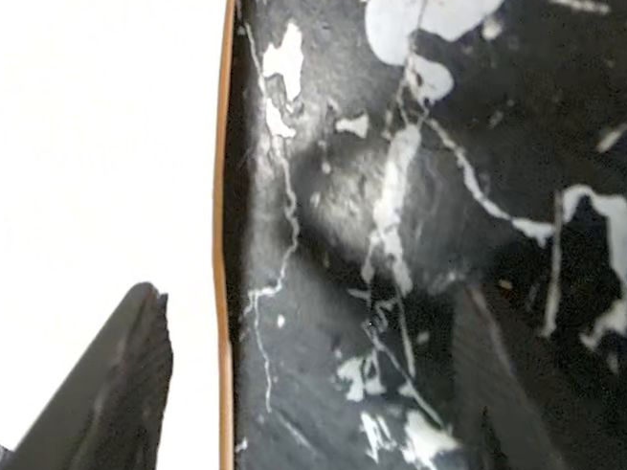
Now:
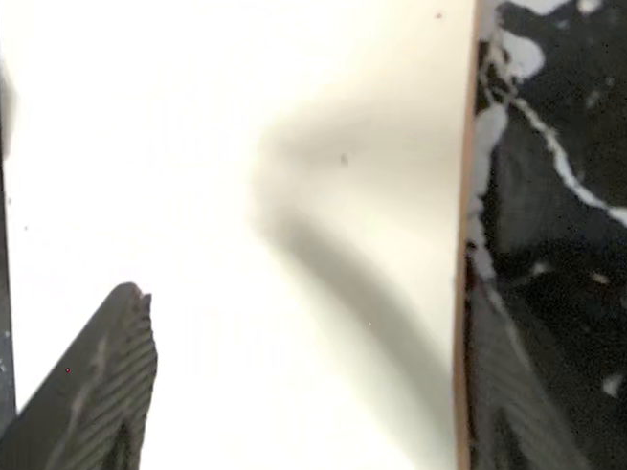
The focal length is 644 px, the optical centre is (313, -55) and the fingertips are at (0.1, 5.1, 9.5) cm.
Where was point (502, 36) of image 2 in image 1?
[415, 61]
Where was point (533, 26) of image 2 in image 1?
[443, 51]
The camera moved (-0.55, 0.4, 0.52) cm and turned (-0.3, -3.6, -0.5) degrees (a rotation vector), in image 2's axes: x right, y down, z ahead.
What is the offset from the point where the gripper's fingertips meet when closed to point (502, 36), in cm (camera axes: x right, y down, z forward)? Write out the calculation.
In image 1: (415, 61)
Lens distortion: small
Corrected for the turn = (415, 61) rotated by (0.3, 3.6, 0.5) degrees = (456, 60)
Shift in x = 456 − 502 = -46 px
Pixels from centre = 456 − 313 = 143 px
Depth = (focal length × move right − pixels from centre × move ahead) ÷ shift = (644 × (-0.55) − 143 × 0.52) ÷ (-46) = (-354.2 − 74.36) ÷ (-46) = -428.56 ÷ (-46) = 9.3 cm
Right of the camera = (x − centre x) × depth ÷ focal length = (502 − 313) × 9.3 ÷ 644 = 2.7 cm
Down from the camera = (y − centre y) × depth ÷ focal length = (36 − (-55)) × 9.3 ÷ 644 = 1.3 cm
From the fingertips = (right, down, depth) − fingertips = (2.7, 1.3, 9.3) − (0.1, 5.1, 9.5) = (2.6, -3.8, -0.2) cm
Between the fingers? no
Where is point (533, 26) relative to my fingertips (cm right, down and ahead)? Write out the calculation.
In image 1: (443, 51)
Lens distortion: small
Corrected for the turn = (443, 51) rotated by (0.3, 3.6, 0.5) degrees = (485, 50)
Shift in x = 485 − 533 = -48 px
Pixels from centre = 485 − 313 = 172 px
Depth = (focal length × move right − pixels from centre × move ahead) ÷ shift = (644 × (-0.55) − 172 × 0.52) ÷ (-48) = (-354.2 − 89.44) ÷ (-48) = -443.64 ÷ (-48) = 9.2 cm
Right of the camera = (x − centre x) × depth ÷ focal length = (533 − 313) × 9.2 ÷ 644 = 3.1 cm
Down from the camera = (y − centre y) × depth ÷ focal length = (26 − (-55)) × 9.2 ÷ 644 = 1.2 cm
From the fingertips = (right, down, depth) − fingertips = (3.1, 1.2, 9.2) − (0.1, 5.1, 9.5) = (3.0, -3.9, -0.3) cm
Between the fingers? no
